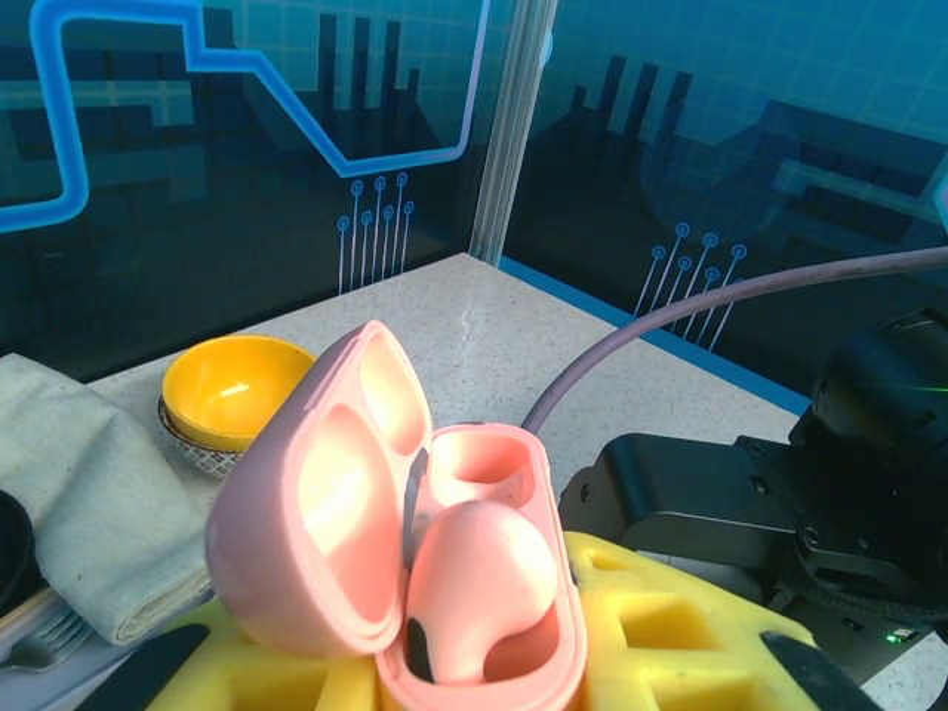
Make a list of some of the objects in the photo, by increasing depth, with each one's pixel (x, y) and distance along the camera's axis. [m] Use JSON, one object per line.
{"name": "pink earbud", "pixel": [483, 573], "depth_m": 0.053}
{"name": "black round object", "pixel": [879, 406], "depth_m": 0.173}
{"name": "metal fork", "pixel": [61, 634], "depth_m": 0.310}
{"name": "gray cloth", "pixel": [119, 536], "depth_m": 0.332}
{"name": "yellow bowl", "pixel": [219, 393], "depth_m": 0.440}

